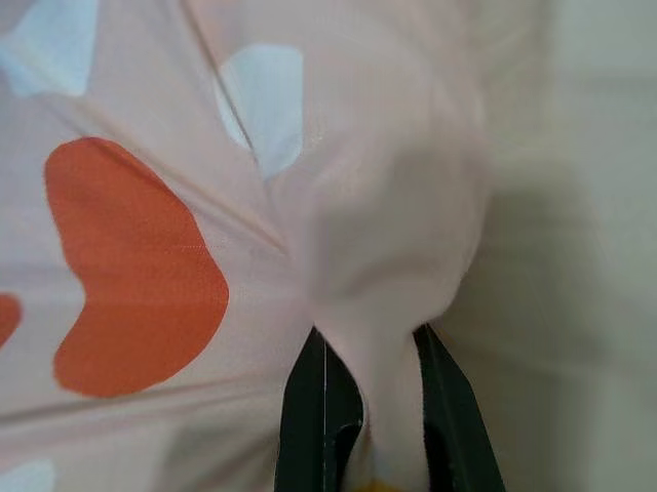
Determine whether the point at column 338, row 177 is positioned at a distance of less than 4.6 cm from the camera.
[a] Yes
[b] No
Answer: [b]
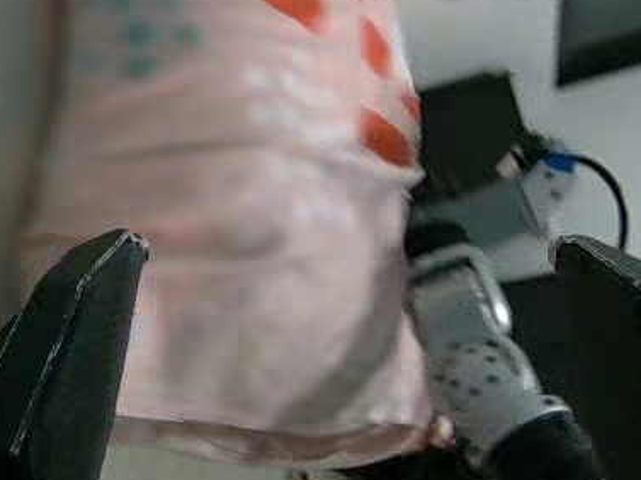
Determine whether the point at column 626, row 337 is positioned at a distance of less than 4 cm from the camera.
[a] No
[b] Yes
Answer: [a]
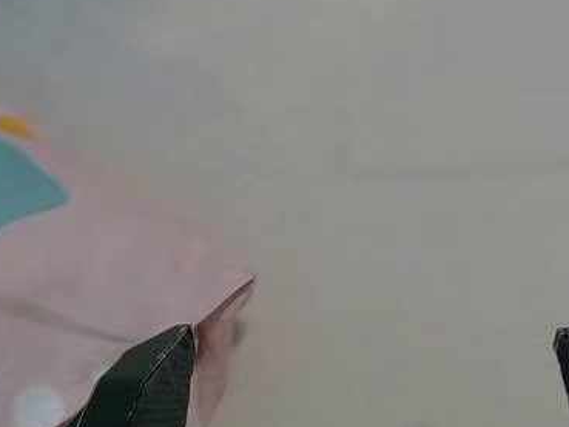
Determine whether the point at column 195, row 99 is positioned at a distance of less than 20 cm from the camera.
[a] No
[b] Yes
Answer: [a]
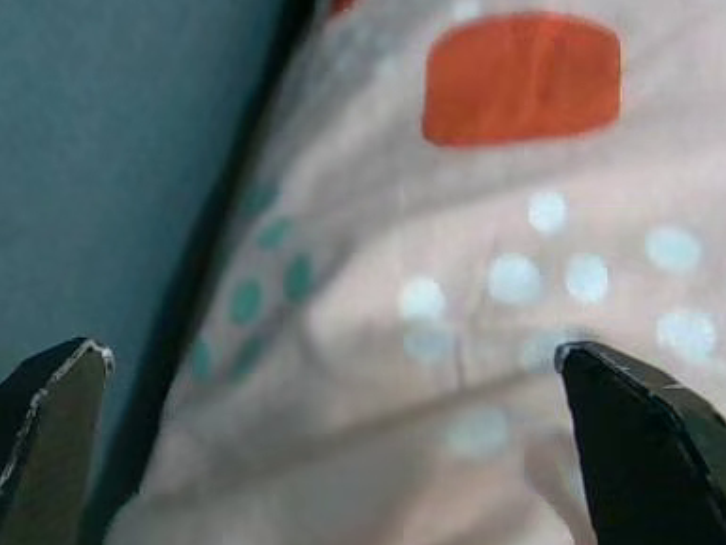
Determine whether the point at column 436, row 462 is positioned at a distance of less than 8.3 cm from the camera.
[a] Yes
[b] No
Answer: [b]
